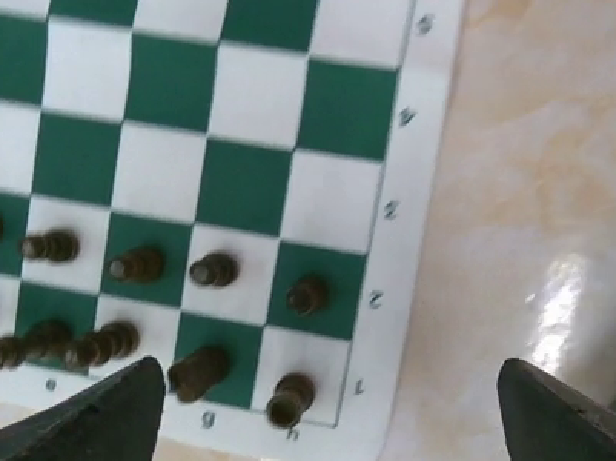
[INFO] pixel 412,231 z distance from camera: 244 mm.
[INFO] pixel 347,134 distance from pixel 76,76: 118 mm.
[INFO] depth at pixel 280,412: 223 mm.
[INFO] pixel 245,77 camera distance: 254 mm.
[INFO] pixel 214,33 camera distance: 257 mm.
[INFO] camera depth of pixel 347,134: 248 mm.
